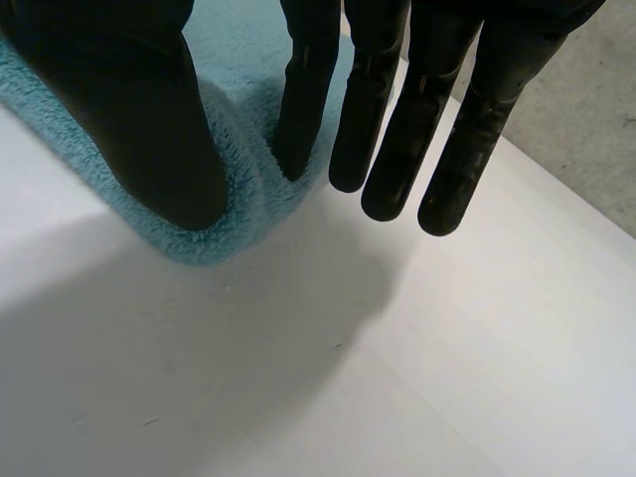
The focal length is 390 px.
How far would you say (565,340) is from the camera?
0.361 metres

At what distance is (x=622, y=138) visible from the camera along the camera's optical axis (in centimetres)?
51.8

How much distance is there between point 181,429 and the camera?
0.679 feet

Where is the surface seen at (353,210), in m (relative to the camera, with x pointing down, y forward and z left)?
(-0.022, 0.347, -0.034)

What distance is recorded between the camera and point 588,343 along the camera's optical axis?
0.371m

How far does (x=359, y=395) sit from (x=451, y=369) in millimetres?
83

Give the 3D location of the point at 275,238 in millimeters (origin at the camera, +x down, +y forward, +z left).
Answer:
(2, 299, 29)

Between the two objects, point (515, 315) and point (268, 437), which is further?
point (515, 315)

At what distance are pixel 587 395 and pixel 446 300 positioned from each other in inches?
5.78

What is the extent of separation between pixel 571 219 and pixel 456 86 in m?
0.251

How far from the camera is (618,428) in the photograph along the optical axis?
1.061ft

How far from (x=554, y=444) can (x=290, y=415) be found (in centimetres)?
20.9

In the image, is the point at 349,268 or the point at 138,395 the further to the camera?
the point at 349,268

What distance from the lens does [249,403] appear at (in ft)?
0.738

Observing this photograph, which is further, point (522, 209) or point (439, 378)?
point (522, 209)

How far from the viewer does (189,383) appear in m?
0.220

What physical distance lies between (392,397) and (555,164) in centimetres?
47.7

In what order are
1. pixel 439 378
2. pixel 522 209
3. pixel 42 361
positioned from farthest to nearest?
1. pixel 522 209
2. pixel 439 378
3. pixel 42 361

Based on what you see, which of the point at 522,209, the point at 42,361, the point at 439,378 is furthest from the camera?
the point at 522,209

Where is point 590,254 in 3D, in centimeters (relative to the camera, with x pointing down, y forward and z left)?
(2.4, 47.2, -33.6)

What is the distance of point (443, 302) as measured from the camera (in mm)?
326

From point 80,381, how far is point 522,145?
0.609m

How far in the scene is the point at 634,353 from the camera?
38.9 cm
